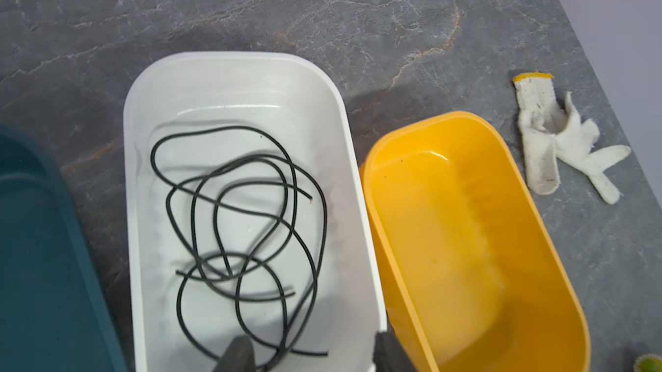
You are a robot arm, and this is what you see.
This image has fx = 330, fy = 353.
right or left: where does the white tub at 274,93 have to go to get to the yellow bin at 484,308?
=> Right
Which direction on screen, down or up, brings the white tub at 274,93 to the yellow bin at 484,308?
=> Down
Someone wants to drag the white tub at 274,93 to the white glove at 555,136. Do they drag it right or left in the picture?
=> Right
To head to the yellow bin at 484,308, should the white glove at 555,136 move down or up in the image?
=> Down
